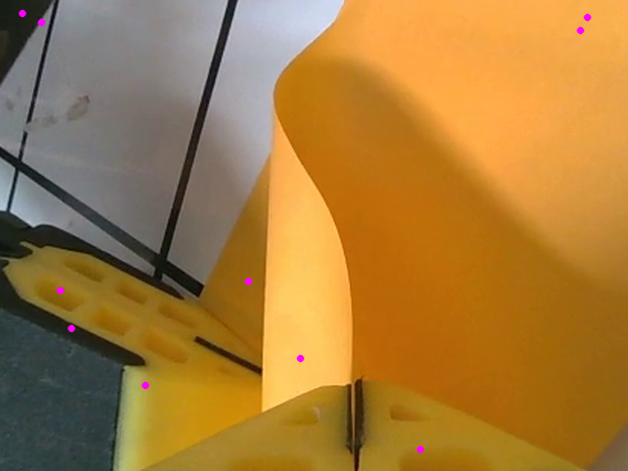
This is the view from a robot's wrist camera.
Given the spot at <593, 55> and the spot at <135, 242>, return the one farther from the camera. the spot at <135, 242>
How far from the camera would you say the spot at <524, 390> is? 10.3cm
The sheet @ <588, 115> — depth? 9.8cm
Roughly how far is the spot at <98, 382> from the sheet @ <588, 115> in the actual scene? 9.6cm
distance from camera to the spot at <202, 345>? 13.5cm
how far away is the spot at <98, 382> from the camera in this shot 11.0cm
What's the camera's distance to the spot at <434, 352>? 11.3cm
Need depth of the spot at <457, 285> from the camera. 11.1cm
